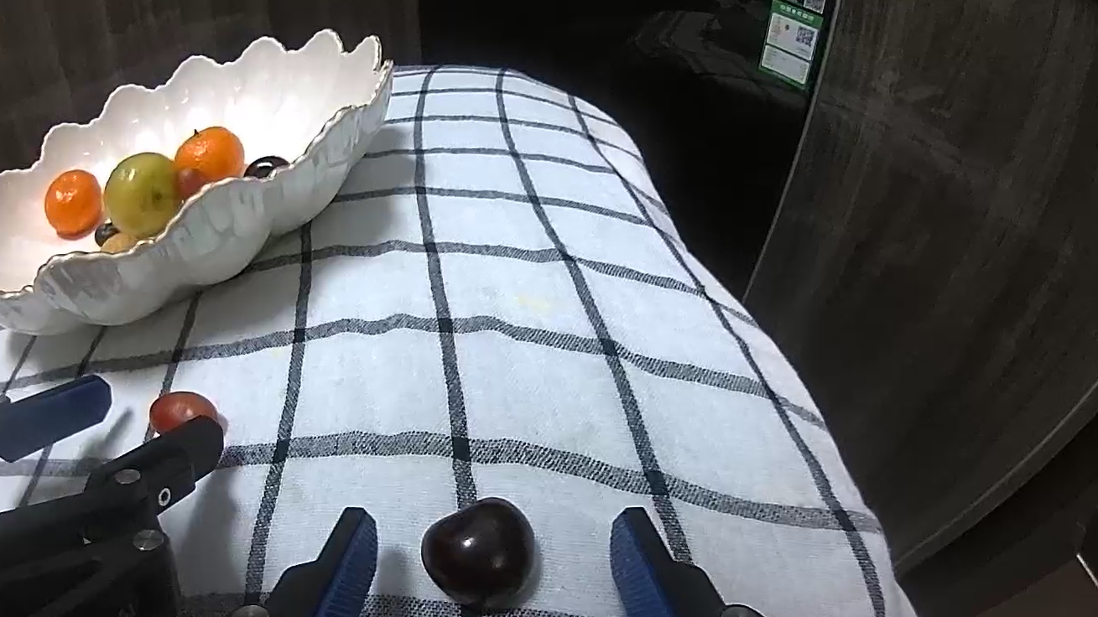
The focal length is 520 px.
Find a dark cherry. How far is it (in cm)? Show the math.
Pixel: (478, 552)
Opposite edges: (434, 581), (534, 534)
Span in pixels = sqrt((534 - 434)**2 + (581 - 534)**2) = 110 px
Actual span ~ 2.7 cm
Depth = focal length * actual span / span in pixels = 520 * 2.7 / 110 = 12.8 cm
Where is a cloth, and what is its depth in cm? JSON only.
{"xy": [496, 313], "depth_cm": 19.5}
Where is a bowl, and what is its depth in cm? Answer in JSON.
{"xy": [310, 106], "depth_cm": 29.3}
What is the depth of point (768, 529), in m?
0.13
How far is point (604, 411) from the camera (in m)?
0.16
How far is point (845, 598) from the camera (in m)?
0.11
